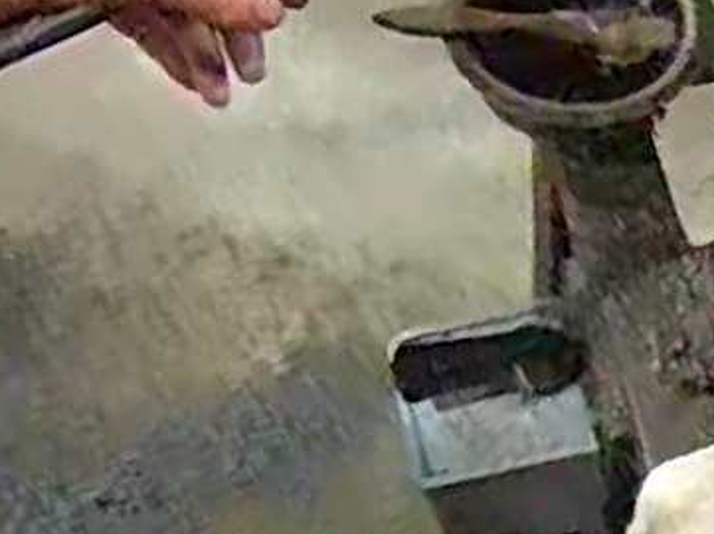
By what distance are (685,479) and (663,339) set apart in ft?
0.251

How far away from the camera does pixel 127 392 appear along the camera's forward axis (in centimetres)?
159.0

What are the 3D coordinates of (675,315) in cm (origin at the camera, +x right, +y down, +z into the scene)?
(15.1, 2.3, 65.1)

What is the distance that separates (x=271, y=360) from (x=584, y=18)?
0.865 meters

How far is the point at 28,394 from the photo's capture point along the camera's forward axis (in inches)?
65.46

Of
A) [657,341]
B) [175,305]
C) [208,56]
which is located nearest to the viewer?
[208,56]

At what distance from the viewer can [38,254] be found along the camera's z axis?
5.276 ft

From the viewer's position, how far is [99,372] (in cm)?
158.2

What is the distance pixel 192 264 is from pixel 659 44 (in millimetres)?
989

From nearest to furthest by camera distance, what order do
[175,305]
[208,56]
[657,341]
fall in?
[208,56] → [657,341] → [175,305]

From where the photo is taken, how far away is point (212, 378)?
59.66 inches

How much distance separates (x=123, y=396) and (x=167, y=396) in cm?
5.7

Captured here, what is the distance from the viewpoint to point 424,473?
691 millimetres

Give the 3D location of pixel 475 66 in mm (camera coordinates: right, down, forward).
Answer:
(59, -101, 687)

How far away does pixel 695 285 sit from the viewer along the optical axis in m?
0.647

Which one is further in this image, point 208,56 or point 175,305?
point 175,305

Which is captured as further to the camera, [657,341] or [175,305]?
[175,305]

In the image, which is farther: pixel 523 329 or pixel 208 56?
pixel 523 329

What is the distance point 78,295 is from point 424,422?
0.960m

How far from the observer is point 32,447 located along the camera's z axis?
1665 millimetres

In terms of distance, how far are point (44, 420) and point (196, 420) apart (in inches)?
10.82

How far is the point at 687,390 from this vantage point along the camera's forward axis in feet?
2.129

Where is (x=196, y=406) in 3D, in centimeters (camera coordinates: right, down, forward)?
(-16.8, 14.7, 151.7)
